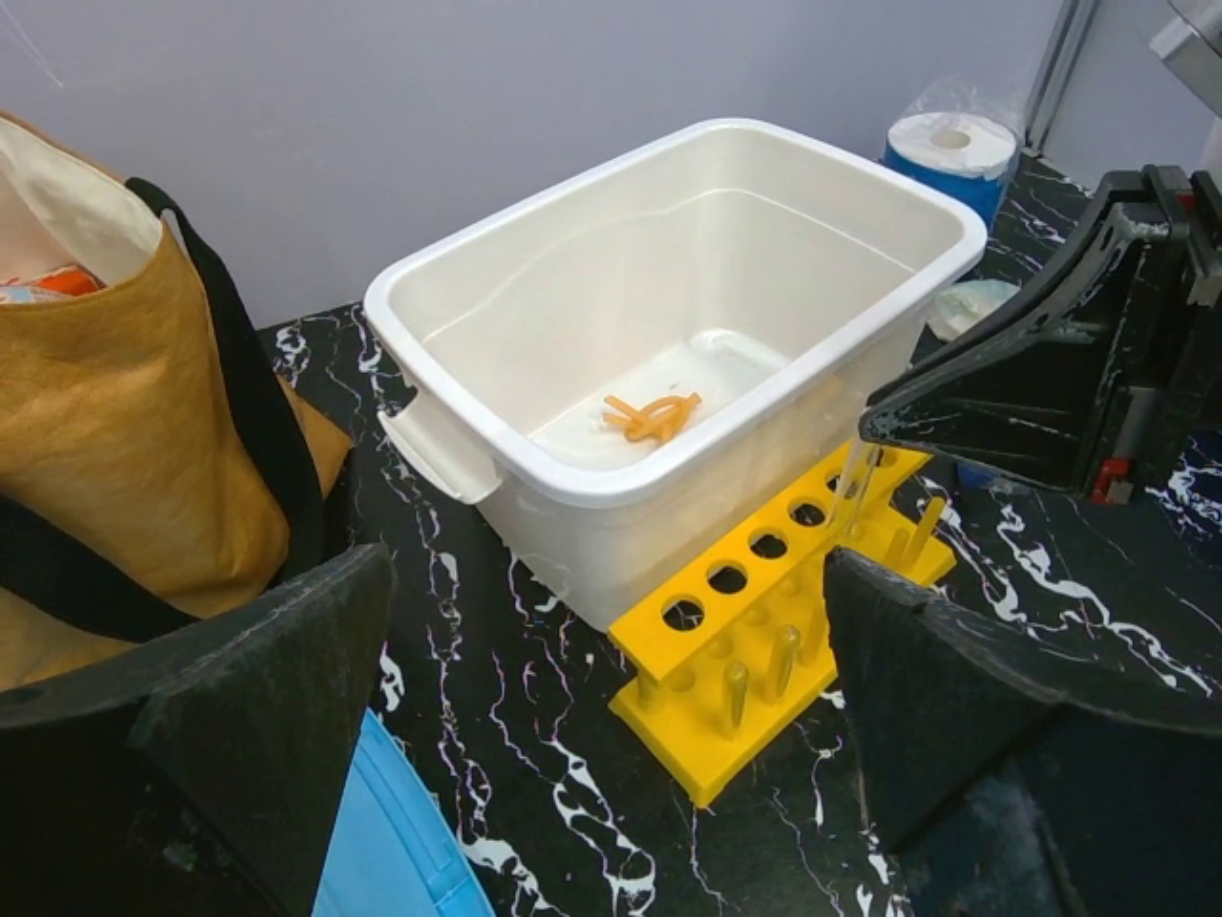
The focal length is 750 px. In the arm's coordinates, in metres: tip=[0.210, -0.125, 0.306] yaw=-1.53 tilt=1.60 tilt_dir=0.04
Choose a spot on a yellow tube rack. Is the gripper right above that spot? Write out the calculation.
Yellow tube rack: at (753, 644)
Spot straight below the gripper: (641, 903)
Offset right in the image ≈ 0.070 m
Offset up in the image ≈ 0.135 m
Image right, in the arm's axes = (cos(yaw), sin(yaw)) = (cos(-1.53), sin(-1.53)) = (0.041, -0.999)
Image up, in the arm's axes = (-sin(yaw), cos(yaw)) = (0.999, 0.041)
Move = offset right * image right + offset up * image up = 0.070 * (0.041, -0.999) + 0.135 * (0.999, 0.041) = (0.138, -0.064) m
Target = tip + move = (0.210, -0.125) + (0.138, -0.064) = (0.348, -0.189) m
Length of the move = sqrt(0.138^2 + (-0.064)^2) = 0.152 m
Lined up (within 0.02 m)? 0.152 >= 0.02, so no
